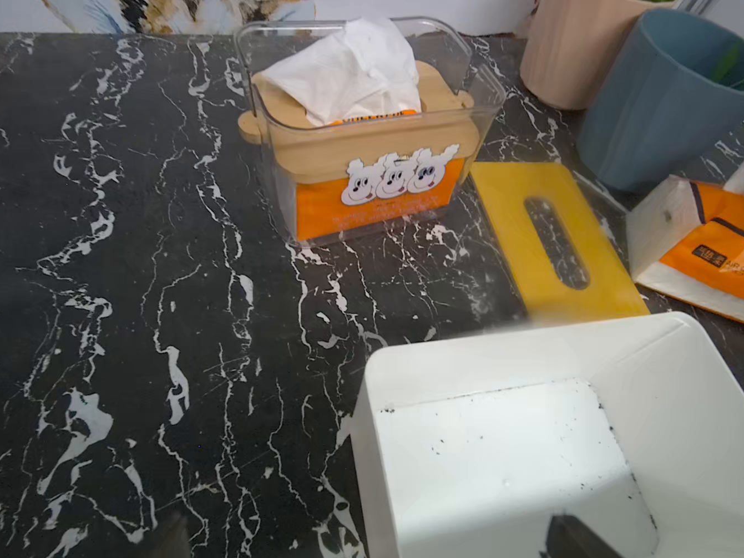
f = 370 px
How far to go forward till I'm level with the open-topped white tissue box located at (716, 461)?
3.8 in
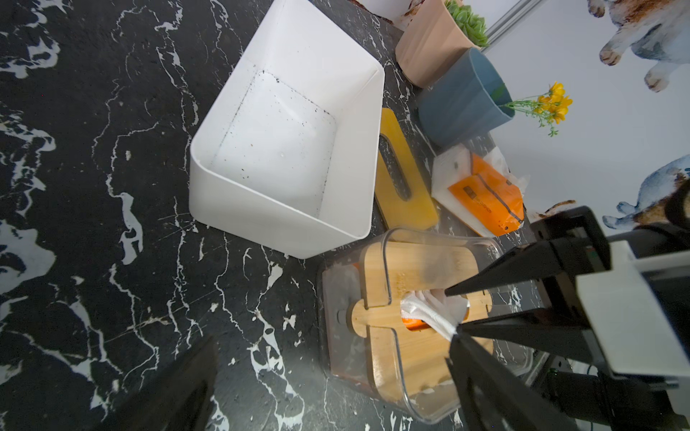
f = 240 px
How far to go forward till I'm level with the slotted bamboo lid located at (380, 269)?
3.4 in
